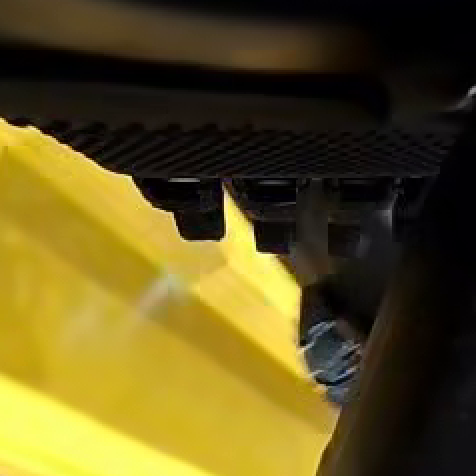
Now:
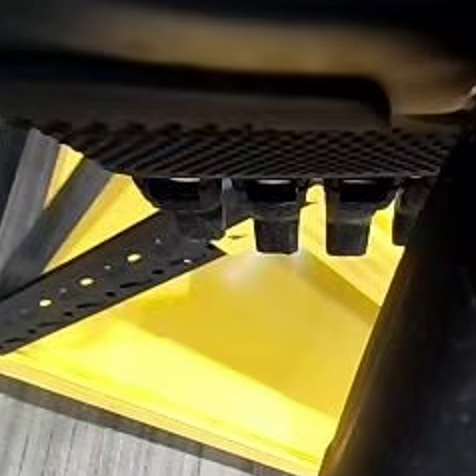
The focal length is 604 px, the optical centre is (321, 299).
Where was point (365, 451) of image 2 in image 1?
on the gripper
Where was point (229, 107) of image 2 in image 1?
on the gripper
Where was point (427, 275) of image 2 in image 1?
on the gripper
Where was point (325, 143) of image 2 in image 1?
on the gripper
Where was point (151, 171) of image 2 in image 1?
on the gripper
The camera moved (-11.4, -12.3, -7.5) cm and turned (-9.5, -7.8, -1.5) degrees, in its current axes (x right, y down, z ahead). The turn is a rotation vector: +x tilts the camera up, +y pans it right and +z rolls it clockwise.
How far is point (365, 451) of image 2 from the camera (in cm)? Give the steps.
Same point in image 1: it moves with the camera, so can't triangulate
Depth by eye: about 7.8 cm
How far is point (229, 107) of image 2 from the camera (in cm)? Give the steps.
Same point in image 1: it moves with the camera, so can't triangulate
Depth by eye: about 6.6 cm
